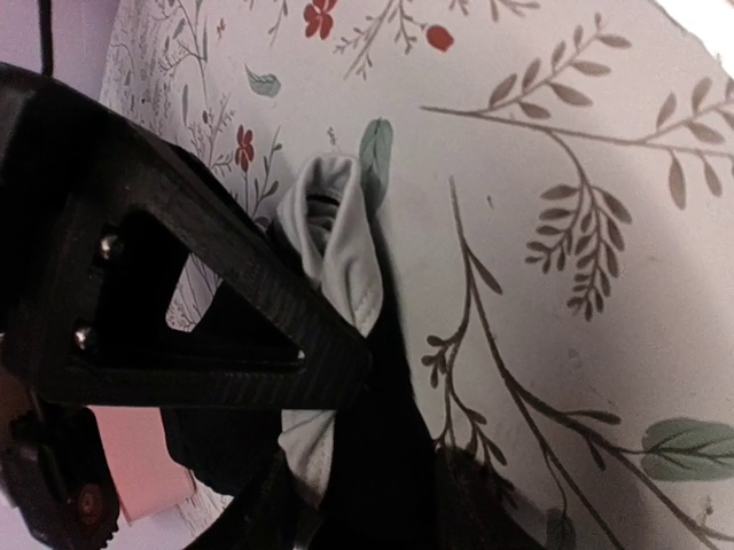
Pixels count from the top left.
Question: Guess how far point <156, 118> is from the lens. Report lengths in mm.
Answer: Roughly 237 mm.

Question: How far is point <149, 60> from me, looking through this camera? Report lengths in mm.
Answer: Roughly 249 mm.

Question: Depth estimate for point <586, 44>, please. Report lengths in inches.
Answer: Roughly 2 in.

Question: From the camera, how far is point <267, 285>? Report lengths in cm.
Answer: Roughly 8 cm.

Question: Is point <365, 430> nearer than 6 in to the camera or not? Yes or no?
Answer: Yes.

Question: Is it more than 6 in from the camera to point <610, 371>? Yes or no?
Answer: No.

